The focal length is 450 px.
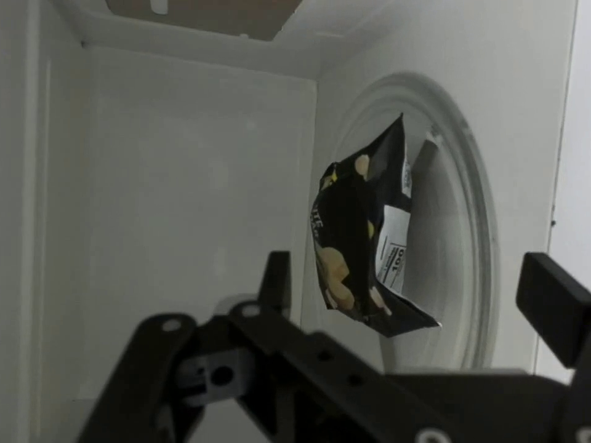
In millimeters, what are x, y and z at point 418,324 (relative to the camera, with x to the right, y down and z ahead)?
(67, 56, 242)

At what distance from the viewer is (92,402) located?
1.500ft

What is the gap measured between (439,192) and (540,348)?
10.6 centimetres

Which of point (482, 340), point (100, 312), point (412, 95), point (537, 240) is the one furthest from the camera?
point (100, 312)

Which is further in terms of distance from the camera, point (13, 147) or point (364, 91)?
point (364, 91)

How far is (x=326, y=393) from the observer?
81 mm

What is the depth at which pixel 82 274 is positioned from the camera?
45.4 cm

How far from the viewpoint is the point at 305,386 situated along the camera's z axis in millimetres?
86

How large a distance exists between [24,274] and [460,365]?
258mm

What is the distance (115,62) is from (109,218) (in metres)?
0.153

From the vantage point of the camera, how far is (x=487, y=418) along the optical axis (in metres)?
0.082

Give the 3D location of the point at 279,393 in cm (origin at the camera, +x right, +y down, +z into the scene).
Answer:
(-0.3, 3.6, 9.5)

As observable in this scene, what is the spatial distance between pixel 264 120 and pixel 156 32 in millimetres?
149

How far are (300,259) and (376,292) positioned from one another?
0.281 meters

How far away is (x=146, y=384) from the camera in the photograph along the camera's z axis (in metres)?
0.091

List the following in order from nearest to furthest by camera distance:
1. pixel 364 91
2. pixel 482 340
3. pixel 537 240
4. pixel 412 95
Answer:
pixel 537 240 → pixel 482 340 → pixel 412 95 → pixel 364 91

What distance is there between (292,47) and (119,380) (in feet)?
1.175

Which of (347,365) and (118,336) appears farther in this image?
(118,336)

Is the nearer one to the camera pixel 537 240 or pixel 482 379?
pixel 482 379

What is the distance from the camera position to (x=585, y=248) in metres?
0.184

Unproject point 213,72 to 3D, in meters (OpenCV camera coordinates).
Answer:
(-0.085, -0.156, 0.478)

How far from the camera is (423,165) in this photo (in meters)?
0.284

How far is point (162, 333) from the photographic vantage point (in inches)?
4.19
